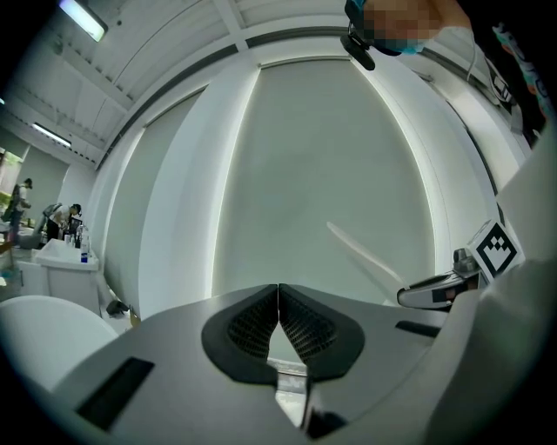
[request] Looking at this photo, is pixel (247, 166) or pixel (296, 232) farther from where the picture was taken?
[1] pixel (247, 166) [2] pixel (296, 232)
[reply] [1] pixel (247, 166)
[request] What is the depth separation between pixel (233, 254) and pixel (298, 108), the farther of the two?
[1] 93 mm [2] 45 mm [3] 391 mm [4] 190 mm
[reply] [1] 93 mm
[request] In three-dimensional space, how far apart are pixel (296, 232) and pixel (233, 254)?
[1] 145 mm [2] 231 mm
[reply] [2] 231 mm
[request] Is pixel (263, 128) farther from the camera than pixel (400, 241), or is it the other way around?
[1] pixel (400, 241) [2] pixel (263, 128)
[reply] [2] pixel (263, 128)
